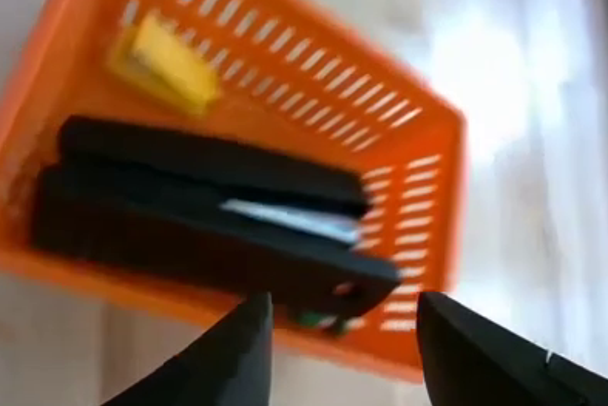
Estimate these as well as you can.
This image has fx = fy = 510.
Input: If I'm the end effector, what's the offset to the orange bin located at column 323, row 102 from my fingertips? A rough figure will do. Answer in a sentence.
Output: Seen from the gripper's frame, the fingertips reach the orange bin by moving 5mm to the left, 33mm up and 120mm forward.
